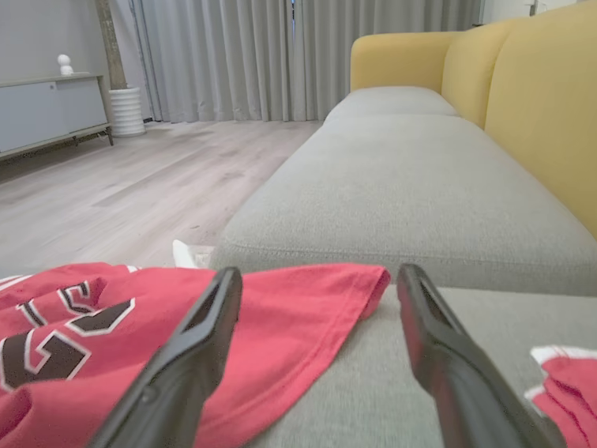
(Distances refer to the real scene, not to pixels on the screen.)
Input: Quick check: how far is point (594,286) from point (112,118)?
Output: 308.0 centimetres
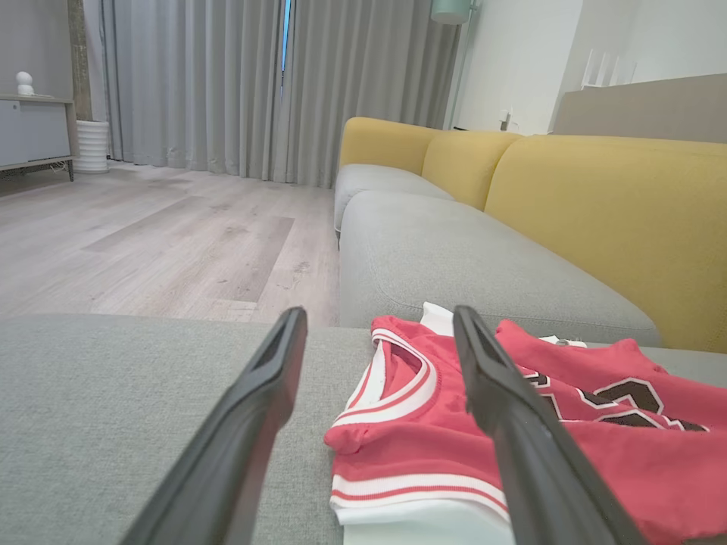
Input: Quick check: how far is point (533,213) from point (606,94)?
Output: 62.6 centimetres
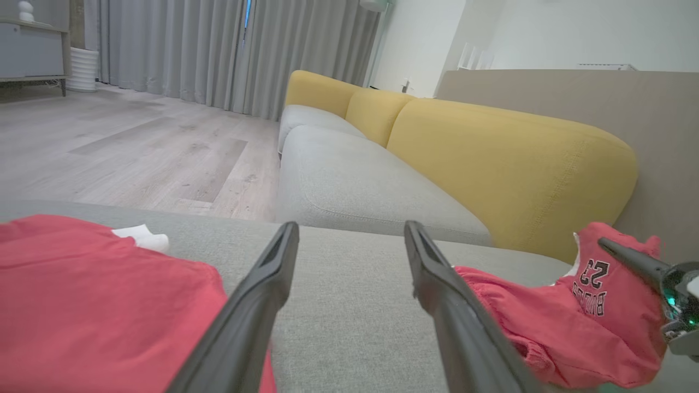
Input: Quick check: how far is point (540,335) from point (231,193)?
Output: 126.2 centimetres
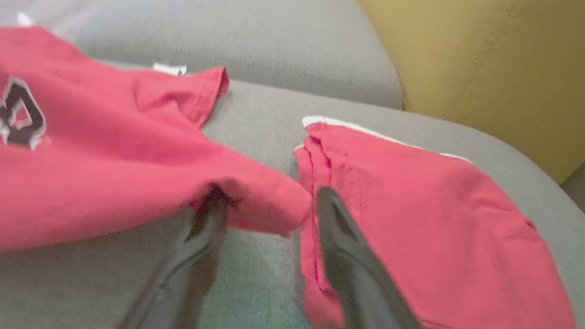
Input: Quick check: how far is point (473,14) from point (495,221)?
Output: 37.4 centimetres
